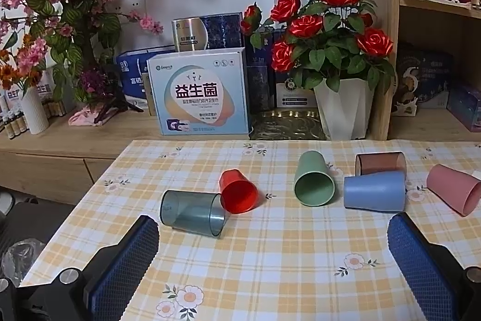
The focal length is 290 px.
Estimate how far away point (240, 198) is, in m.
0.507
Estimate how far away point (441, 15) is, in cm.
82.3
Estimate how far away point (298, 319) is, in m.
0.301
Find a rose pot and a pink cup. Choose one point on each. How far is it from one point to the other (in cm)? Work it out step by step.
Rose pot: at (346, 109), depth ≈ 67.5 cm
Pink cup: at (459, 189), depth ≈ 41.8 cm
Difference across the image ≈ 21.7 cm
Depth difference = 67.5 − 41.8 = 25.7 cm
Distance = √(difference across the image² + depth difference²) = √(21.7² + 25.7²) = 33.6 cm
